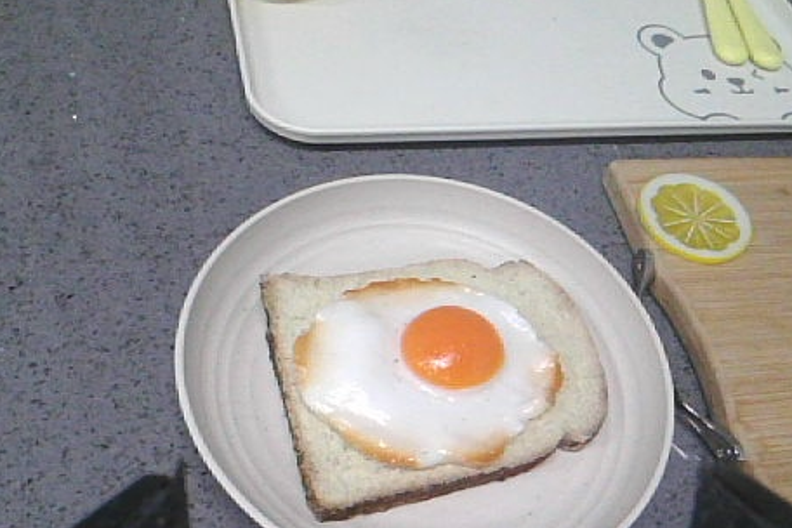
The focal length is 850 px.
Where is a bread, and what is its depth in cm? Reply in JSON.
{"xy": [348, 485], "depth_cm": 30.5}
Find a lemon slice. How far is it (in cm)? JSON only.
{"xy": [695, 217], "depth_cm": 43.0}
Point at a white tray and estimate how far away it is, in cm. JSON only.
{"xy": [421, 44], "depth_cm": 50.0}
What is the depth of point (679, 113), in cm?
50.7
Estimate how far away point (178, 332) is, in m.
0.319
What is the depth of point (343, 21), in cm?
49.8
